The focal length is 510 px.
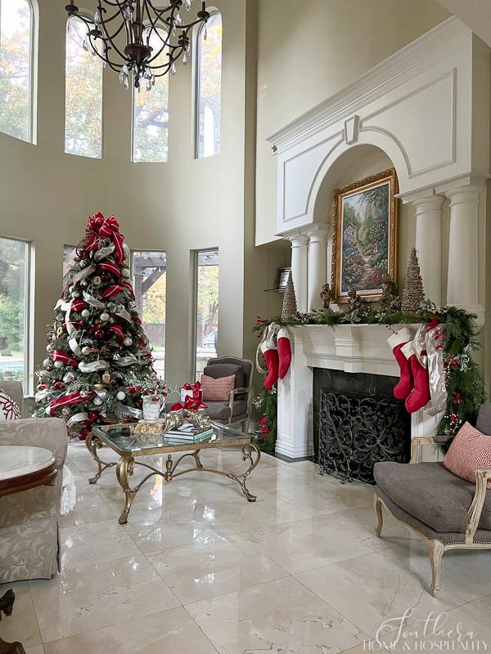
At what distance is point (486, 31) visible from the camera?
2404 mm

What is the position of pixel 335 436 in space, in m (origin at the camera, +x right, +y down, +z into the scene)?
(0.82, 1.01, 4.65)

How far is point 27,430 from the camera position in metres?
2.98

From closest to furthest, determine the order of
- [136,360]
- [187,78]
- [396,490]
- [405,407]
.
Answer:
[396,490]
[405,407]
[136,360]
[187,78]

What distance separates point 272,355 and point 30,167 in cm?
417

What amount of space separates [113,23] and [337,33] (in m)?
3.93

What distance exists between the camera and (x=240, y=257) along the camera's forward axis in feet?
22.3

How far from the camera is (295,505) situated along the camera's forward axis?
152 inches

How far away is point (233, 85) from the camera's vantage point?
6895mm

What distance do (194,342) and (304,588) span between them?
17.1 feet

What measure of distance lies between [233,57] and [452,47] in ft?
12.6

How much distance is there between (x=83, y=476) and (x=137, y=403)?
1.53 metres

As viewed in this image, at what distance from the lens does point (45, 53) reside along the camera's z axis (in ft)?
22.6

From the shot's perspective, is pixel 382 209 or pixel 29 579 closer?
pixel 29 579

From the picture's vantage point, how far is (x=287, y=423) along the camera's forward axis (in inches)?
211

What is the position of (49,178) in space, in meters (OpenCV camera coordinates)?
(-2.69, -2.03, 6.93)

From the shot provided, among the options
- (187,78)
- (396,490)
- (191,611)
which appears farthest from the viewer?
(187,78)

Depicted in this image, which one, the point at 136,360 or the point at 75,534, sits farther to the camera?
the point at 136,360

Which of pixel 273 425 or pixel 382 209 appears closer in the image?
pixel 382 209

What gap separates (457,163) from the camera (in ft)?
12.4

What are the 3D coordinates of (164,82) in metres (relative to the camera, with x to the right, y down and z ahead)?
(-1.24, -3.73, 7.70)

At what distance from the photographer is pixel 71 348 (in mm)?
5848

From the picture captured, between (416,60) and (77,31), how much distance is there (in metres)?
5.38
